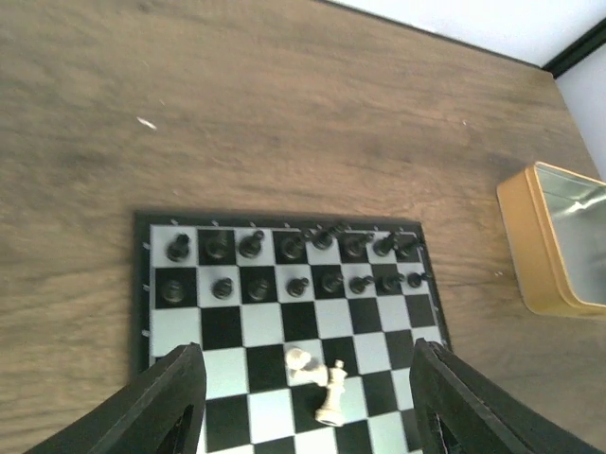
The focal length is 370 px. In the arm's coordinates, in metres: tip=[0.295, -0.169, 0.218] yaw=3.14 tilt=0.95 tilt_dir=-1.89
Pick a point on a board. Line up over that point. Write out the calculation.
Board: at (259, 410)
Where the gripper would land: (197, 395)
Gap right in the image ≈ 0.042 m
Gap up in the image ≈ -0.010 m
Image right, in the arm's axes = (cos(yaw), sin(yaw)) = (cos(3.14), sin(3.14)) = (-1.000, 0.002)
Image up, in the arm's axes = (-sin(yaw), cos(yaw)) = (-0.002, -1.000)
Move = gap right · image right + gap up · image up = 0.042 · (-1.000, 0.002) + (-0.010) · (-0.002, -1.000) = (-0.042, 0.010) m
Goal = tip + move = (0.295, -0.169) + (-0.042, 0.010) = (0.253, -0.159) m
Length of the move = √((-0.042)² + 0.010²) = 0.043 m
Lined up to begin with (within 0.02 m)? 0.043 ≥ 0.02, so no
